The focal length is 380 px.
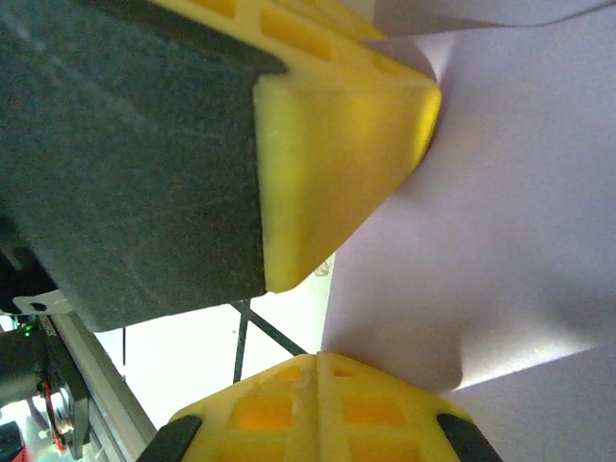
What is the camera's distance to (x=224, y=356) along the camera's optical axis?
0.432ft

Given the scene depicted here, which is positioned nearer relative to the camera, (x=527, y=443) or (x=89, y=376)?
(x=527, y=443)

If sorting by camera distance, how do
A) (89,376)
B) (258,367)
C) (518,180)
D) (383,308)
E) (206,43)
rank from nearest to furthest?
(206,43) < (518,180) < (383,308) < (258,367) < (89,376)

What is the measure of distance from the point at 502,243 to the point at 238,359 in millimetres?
93

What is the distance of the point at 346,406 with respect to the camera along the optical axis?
0.070 m

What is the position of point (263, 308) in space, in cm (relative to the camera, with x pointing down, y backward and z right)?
(2.2, -11.2, -1.3)

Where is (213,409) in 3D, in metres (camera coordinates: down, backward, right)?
(0.030, -0.066, -0.017)

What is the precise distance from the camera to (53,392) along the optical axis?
0.314 metres

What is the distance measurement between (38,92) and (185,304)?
3.6cm

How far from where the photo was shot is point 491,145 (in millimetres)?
62

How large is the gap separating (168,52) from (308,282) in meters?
0.071

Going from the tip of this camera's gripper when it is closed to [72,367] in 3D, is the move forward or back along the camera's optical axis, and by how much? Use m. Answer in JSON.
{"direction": "forward", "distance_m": 0.196}

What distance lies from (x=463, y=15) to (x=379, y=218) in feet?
0.127

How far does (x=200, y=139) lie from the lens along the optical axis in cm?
4.0

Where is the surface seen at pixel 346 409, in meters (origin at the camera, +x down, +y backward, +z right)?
(0.032, -0.070, 0.007)

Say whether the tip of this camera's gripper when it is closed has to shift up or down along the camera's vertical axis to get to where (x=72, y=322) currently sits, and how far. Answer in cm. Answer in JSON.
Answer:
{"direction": "down", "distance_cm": 3.9}

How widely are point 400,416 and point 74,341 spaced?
0.309 meters

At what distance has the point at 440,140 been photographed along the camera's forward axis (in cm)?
6.8

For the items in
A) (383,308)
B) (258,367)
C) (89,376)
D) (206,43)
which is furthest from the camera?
(89,376)

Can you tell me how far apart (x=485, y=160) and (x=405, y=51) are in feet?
0.085

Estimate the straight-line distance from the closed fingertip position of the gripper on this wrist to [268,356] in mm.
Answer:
25

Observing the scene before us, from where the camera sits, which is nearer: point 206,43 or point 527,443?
point 206,43

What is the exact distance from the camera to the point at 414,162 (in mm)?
69

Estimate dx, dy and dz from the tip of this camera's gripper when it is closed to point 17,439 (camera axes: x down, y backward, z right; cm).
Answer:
(28.7, -50.1, -45.8)

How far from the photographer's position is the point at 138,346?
0.193 metres

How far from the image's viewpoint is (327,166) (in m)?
0.047
